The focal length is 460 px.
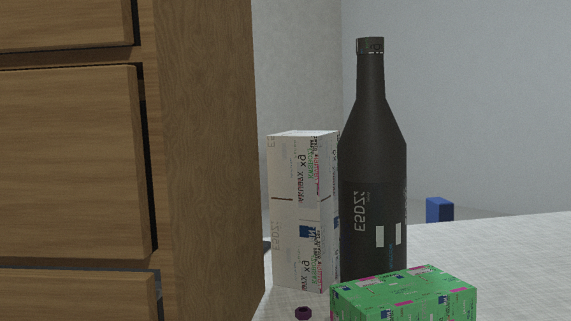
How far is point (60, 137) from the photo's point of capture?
286 millimetres

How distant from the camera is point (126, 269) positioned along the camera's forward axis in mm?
595

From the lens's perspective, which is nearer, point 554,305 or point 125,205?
point 125,205

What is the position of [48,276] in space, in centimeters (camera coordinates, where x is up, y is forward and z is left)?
(-7.7, 30.4, 15.8)

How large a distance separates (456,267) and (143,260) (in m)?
0.469

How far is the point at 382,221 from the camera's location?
1.582 feet

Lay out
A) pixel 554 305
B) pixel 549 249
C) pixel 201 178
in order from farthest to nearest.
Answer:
pixel 549 249
pixel 554 305
pixel 201 178

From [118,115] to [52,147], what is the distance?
51mm

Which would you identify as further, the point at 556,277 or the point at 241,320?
the point at 556,277

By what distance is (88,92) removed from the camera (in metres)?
0.279

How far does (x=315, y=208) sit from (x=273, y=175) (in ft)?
0.222

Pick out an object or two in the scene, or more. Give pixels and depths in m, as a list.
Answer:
- bottle (371, 176): 0.476 m
- box (304, 209): 0.555 m
- nut (303, 313): 0.497 m

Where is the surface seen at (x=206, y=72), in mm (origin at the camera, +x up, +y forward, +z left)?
(71, 369, 64)

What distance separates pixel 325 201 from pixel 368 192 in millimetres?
91

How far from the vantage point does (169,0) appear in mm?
301

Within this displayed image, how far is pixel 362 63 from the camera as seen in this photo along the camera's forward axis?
485mm

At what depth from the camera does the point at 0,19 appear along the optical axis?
0.921ft

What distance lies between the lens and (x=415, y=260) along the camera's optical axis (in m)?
0.659
